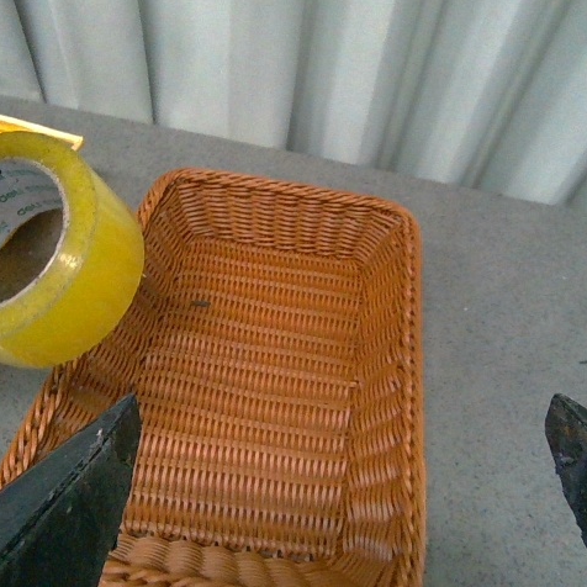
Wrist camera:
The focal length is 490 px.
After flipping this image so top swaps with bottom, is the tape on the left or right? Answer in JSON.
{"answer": "left"}
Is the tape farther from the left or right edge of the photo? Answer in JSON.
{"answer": "right"}
